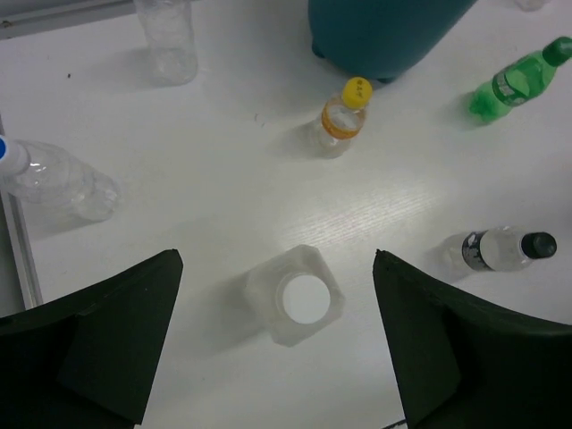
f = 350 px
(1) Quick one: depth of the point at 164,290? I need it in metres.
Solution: 0.131 m.
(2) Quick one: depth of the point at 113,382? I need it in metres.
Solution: 0.094 m.
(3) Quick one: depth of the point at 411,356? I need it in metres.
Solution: 0.103 m.
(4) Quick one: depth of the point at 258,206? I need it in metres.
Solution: 0.509 m.
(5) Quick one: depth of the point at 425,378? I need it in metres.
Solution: 0.093 m.
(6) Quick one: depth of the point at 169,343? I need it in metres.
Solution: 0.464 m.
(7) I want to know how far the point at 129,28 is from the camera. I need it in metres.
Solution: 0.535 m.
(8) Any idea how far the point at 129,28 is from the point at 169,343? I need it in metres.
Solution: 0.473 m.
